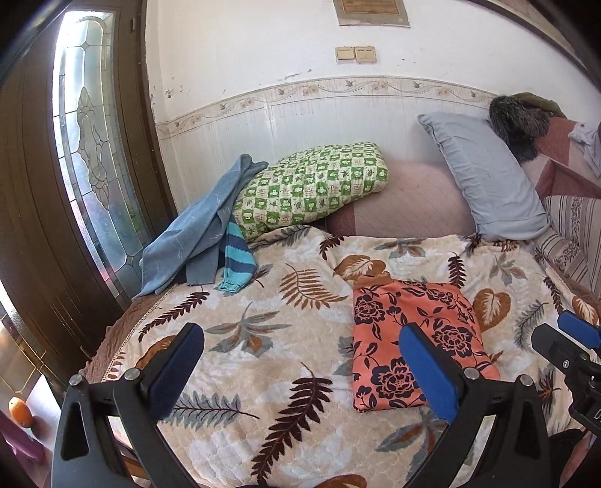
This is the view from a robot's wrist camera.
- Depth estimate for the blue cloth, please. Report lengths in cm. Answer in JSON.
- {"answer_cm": 59.4}
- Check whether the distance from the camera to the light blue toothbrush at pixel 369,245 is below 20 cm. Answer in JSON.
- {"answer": null}
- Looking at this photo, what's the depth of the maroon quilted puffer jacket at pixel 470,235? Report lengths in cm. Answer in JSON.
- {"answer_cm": null}
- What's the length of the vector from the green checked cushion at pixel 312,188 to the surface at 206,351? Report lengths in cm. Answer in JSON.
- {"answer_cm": 52.9}
